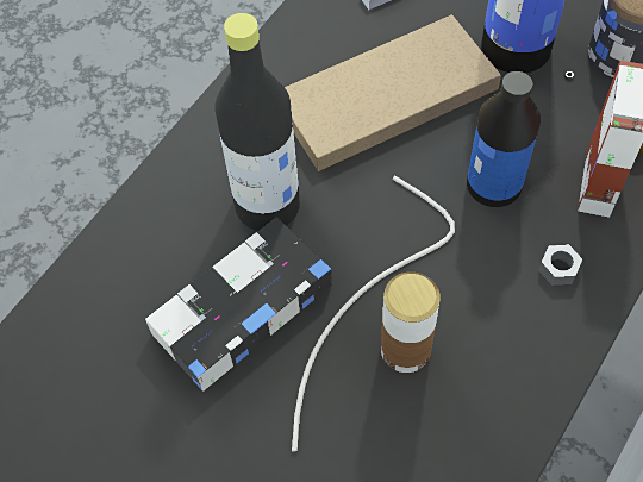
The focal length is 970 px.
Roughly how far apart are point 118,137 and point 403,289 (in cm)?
123.2

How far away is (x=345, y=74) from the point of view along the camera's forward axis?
1180 millimetres

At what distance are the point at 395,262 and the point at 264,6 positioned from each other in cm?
124.6

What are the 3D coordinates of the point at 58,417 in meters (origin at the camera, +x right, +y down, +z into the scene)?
(-0.273, 0.183, 1.003)

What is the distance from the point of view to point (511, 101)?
0.972 meters

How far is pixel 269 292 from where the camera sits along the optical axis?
1.023 m

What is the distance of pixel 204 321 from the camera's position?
1008mm

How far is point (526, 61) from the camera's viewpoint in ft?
3.896

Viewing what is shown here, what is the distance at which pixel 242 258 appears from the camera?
1044 mm

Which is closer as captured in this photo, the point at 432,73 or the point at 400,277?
the point at 400,277

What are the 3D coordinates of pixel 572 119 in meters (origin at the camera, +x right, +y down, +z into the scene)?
(0.303, -0.147, 1.171)

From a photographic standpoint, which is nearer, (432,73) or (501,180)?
(501,180)

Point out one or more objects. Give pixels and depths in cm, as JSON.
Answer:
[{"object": "bottle", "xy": [256, 131], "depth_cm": 94.2}, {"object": "box", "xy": [617, 137], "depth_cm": 97.7}, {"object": "nut", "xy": [565, 256], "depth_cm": 106.7}]

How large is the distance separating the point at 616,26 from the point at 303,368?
1.768 ft

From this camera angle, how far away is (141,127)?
2020mm

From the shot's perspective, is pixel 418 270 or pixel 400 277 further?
pixel 418 270

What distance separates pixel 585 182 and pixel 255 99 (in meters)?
0.404

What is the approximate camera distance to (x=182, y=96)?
6.748 ft
